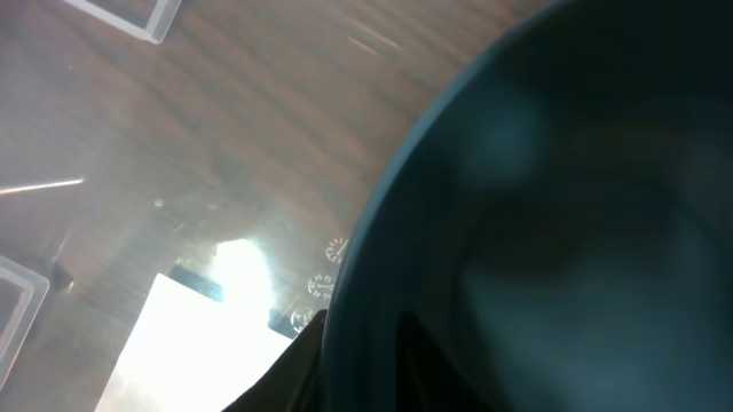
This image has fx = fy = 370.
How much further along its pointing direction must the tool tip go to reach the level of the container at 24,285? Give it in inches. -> The container at 24,285 is 1.7 in ahead.
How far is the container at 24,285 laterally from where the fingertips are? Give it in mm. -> I'd say 130 mm to the left.
